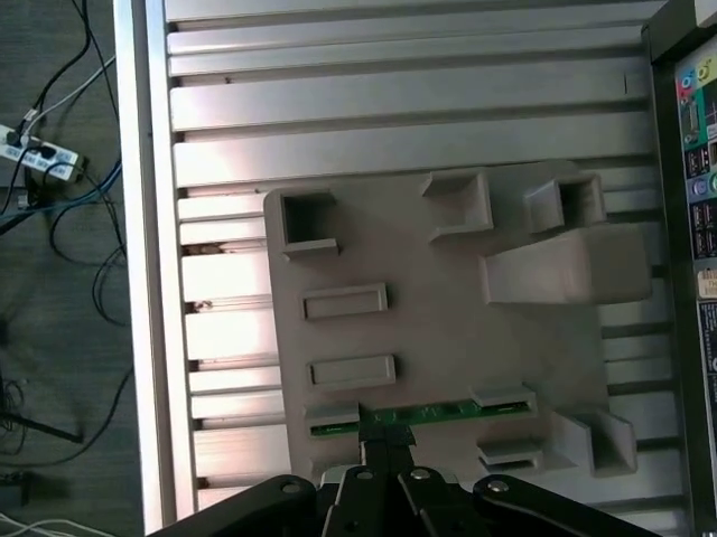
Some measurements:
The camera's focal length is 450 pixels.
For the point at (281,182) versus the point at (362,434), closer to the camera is the point at (362,434).
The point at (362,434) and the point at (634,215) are 26.4 centimetres apart.
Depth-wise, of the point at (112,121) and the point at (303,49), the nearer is the point at (303,49).
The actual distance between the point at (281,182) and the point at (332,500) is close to 23.0 centimetres.
